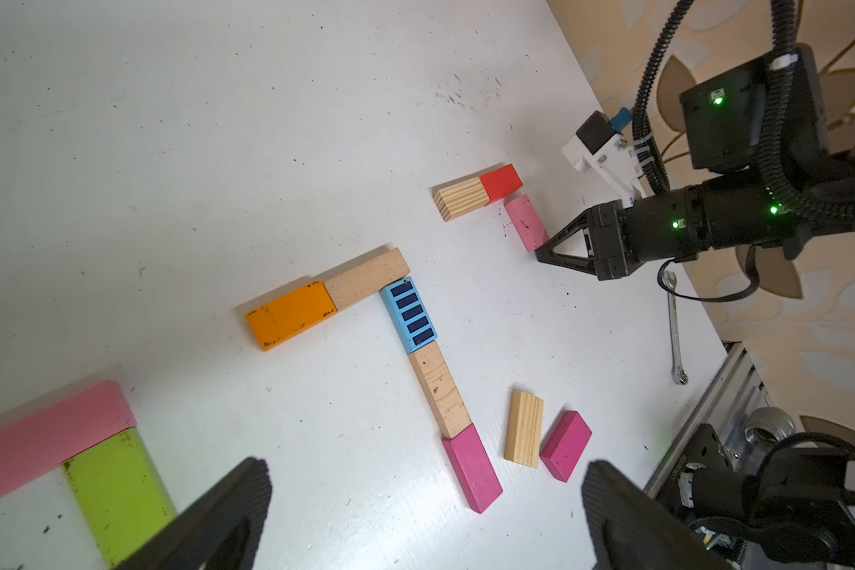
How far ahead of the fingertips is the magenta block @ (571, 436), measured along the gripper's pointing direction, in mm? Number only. 166
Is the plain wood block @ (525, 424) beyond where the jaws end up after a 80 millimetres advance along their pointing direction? Yes.
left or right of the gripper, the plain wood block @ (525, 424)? right
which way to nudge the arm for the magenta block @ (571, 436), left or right right
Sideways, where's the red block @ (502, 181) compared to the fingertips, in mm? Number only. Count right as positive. 86
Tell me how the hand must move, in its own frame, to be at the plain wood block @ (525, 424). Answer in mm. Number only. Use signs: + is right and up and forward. (92, -159, 161)
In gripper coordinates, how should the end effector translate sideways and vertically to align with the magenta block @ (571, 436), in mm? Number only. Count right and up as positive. (142, -180)
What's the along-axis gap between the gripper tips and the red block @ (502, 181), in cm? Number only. 33.0
